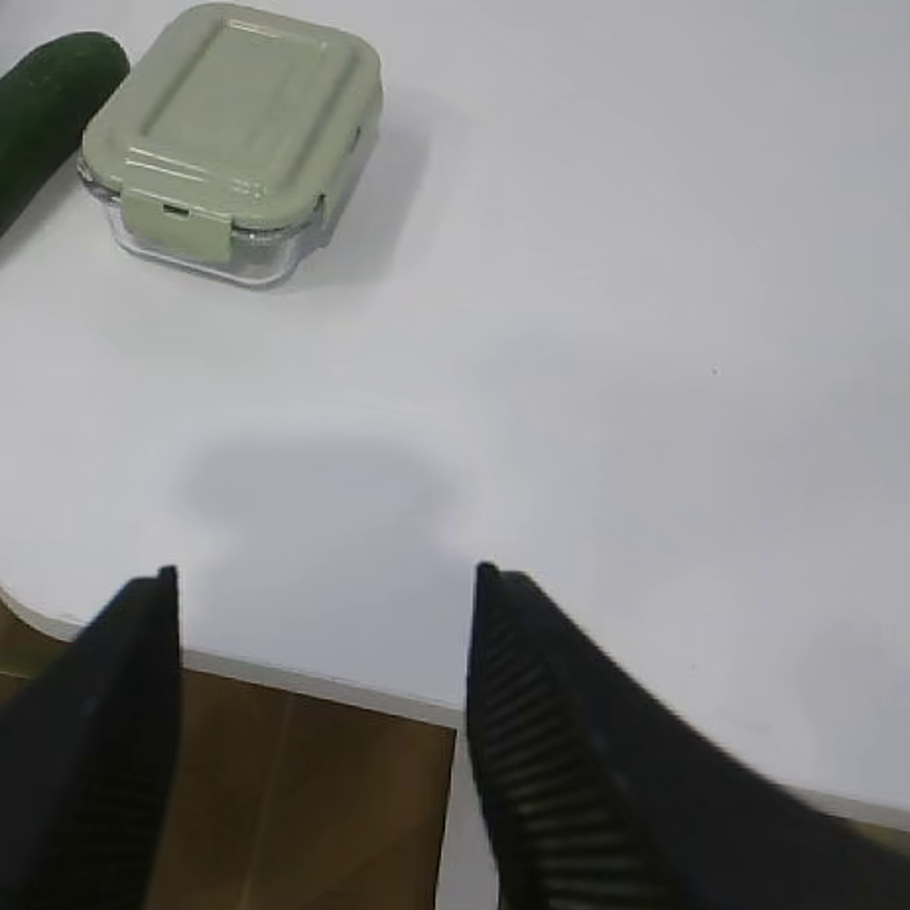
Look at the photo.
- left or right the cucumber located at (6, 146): left
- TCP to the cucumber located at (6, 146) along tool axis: 341 mm
